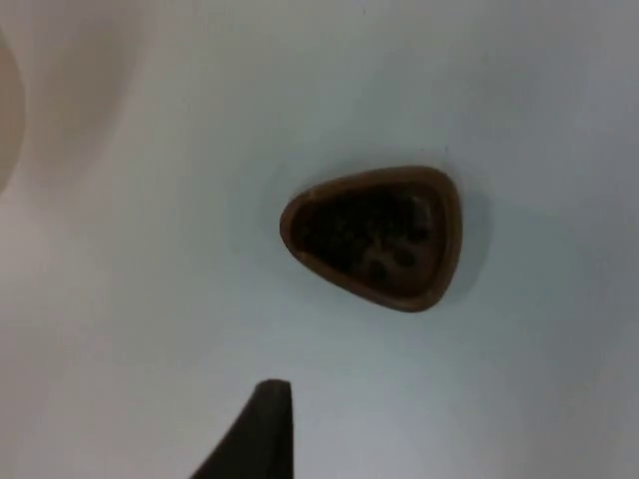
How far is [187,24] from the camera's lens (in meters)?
0.346

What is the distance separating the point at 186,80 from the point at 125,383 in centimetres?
17.6

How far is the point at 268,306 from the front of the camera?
0.338 metres

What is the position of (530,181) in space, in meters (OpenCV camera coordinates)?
(0.111, -0.040, 0.321)

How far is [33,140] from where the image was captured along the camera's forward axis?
1.171 ft

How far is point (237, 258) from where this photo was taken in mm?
341

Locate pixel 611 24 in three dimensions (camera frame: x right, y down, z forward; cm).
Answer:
(15.1, -12.0, 31.7)

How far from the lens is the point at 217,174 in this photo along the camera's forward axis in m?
0.343

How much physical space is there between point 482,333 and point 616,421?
7.9 cm

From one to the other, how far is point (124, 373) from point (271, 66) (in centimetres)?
19.2

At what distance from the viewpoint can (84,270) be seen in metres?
0.352

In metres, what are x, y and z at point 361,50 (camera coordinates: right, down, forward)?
(0.024, -0.113, 0.333)

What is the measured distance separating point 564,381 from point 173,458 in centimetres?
21.6

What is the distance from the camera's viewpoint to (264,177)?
33.9cm

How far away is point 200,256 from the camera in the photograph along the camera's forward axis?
0.343 metres

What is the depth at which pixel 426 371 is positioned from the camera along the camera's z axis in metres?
0.327

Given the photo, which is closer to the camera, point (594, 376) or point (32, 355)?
point (594, 376)

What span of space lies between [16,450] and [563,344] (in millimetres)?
312

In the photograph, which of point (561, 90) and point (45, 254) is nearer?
point (561, 90)

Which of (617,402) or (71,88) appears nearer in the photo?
(617,402)

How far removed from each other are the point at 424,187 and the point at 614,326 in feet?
0.398
